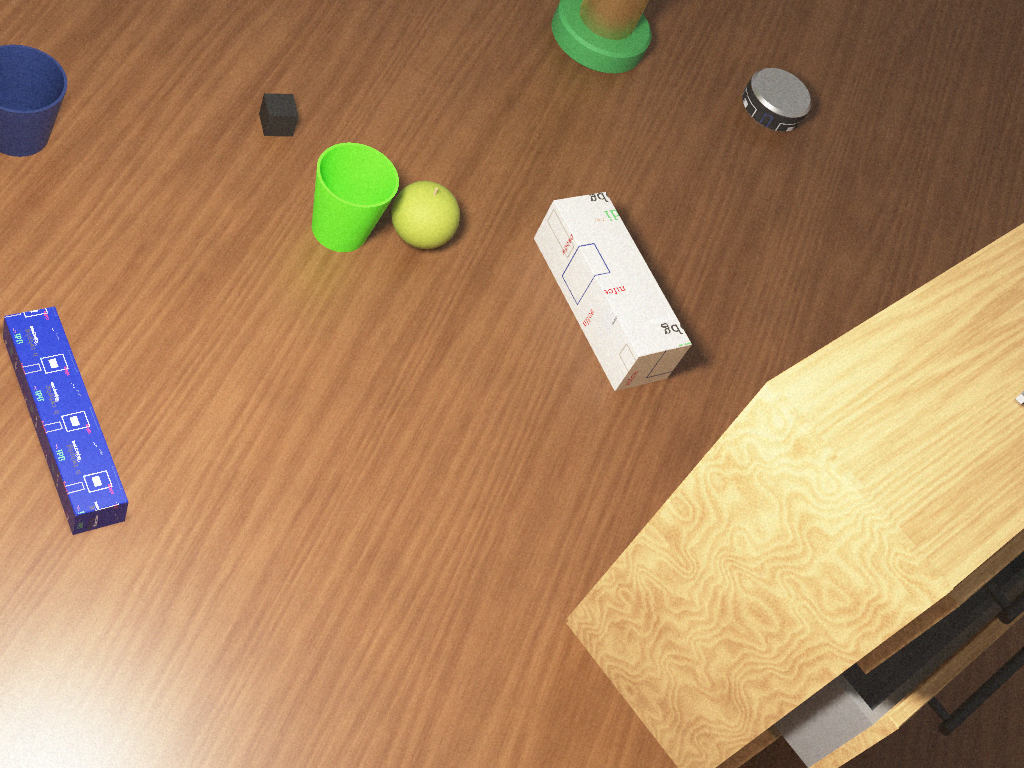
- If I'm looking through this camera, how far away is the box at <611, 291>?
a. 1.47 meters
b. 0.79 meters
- a
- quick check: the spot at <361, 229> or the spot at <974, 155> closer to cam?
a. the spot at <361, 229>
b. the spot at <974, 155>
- a
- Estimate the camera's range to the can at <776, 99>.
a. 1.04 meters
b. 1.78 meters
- b
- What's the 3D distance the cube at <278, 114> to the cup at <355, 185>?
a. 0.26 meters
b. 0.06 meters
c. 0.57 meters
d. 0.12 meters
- d
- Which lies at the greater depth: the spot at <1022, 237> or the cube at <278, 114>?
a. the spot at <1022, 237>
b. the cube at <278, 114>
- b
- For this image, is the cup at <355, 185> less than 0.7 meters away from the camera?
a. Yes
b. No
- b
